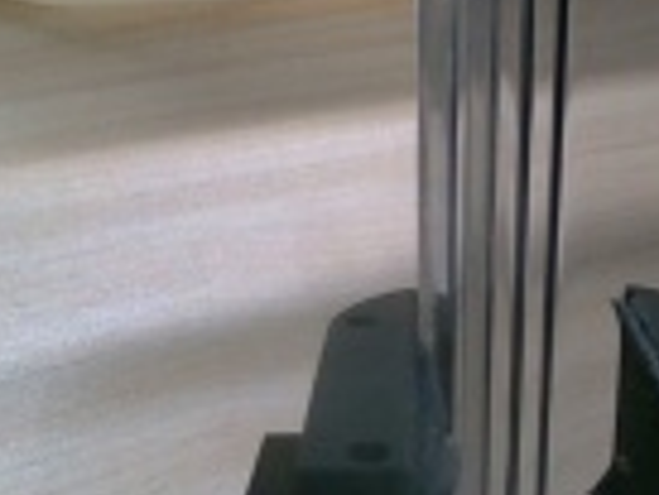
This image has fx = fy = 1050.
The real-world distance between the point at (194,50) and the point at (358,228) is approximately 4.3 cm.
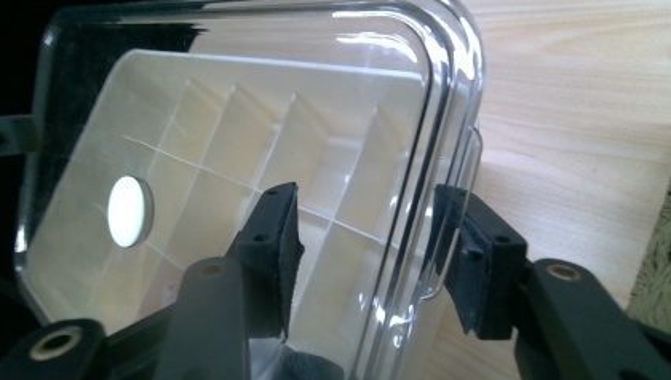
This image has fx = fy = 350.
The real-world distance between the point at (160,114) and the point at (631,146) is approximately 31.9 cm.
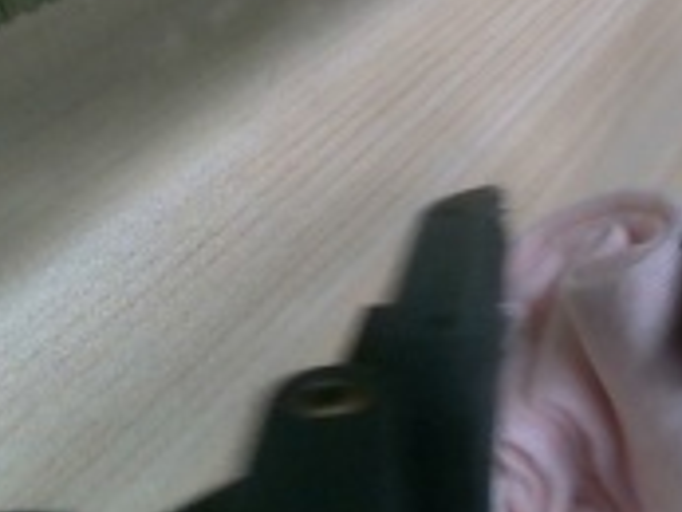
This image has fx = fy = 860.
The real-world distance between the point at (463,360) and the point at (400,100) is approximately 8.1 cm.
